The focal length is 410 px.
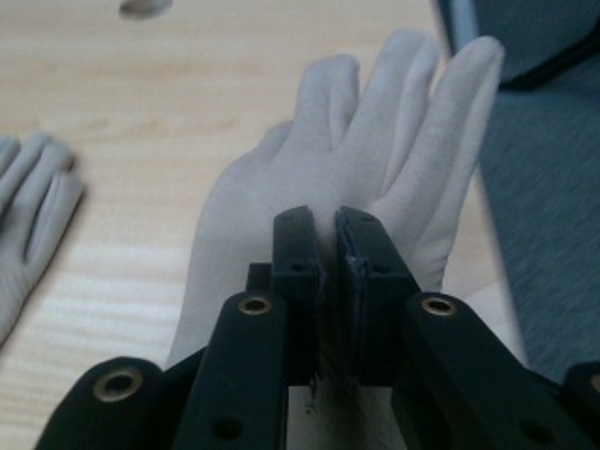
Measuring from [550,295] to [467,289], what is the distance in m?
0.805

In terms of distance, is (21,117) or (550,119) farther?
(550,119)

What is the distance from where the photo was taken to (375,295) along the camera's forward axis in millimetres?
69

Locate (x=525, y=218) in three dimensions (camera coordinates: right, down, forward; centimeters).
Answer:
(52.1, -1.5, 96.1)

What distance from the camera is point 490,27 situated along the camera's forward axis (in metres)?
1.446

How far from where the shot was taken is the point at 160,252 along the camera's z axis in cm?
20.1

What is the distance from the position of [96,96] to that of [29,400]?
206 mm

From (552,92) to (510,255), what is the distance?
2.020ft

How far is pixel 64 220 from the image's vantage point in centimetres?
20.7

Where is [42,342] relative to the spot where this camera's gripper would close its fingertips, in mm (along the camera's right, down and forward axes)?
(-118, 46, 62)

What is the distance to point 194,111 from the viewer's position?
0.266 metres

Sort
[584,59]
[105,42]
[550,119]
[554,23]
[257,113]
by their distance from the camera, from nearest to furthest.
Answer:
[257,113]
[105,42]
[584,59]
[550,119]
[554,23]

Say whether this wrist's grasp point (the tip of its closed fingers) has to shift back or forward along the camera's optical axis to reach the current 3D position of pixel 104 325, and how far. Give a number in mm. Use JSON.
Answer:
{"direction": "forward", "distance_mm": 66}

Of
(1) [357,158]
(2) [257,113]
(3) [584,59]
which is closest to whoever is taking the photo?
(1) [357,158]

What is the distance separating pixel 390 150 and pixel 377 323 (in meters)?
0.064

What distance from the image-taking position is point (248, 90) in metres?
0.275

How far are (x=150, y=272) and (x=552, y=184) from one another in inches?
42.38

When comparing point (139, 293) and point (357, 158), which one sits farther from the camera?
point (139, 293)

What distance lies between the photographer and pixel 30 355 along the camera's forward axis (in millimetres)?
171

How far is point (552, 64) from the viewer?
1110 mm

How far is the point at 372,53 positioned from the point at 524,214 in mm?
823

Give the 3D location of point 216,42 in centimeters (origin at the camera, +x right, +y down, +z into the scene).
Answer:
(-6.6, -14.4, 31.6)

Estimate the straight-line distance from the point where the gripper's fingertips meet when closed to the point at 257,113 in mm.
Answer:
170

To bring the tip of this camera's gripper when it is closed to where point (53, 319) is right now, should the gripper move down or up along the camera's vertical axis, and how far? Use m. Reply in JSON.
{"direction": "down", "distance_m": 0.037}

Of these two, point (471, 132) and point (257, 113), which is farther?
point (257, 113)

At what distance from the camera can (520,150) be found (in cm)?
108.2

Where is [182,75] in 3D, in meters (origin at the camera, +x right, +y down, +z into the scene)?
(-0.085, -0.108, 0.291)
